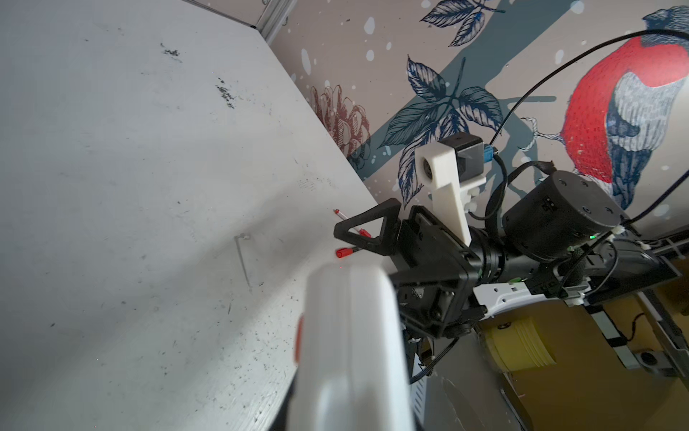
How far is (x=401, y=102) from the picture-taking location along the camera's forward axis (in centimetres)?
64.3

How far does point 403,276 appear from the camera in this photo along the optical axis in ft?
0.609

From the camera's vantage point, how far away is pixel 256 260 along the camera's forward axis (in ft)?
1.055

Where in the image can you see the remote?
(350, 336)

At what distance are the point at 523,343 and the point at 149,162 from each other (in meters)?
0.887

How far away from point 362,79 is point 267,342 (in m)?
0.628

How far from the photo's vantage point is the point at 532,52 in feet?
1.663

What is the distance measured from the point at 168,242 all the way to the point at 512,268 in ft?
1.165

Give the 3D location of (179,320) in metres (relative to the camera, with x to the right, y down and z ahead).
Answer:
(-0.156, 0.098, 0.230)

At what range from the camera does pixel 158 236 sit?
0.825ft

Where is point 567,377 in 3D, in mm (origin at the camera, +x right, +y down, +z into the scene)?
(672, 469, 726)

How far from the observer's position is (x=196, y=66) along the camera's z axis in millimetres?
419

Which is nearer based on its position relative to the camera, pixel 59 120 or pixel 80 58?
pixel 59 120

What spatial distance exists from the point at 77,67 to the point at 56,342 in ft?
0.907

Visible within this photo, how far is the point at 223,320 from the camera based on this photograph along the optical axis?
0.847ft

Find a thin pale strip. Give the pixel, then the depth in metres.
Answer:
(244, 259), 0.310 metres

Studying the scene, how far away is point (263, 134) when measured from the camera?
46.4 centimetres

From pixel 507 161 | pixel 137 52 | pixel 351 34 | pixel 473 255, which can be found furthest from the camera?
pixel 351 34
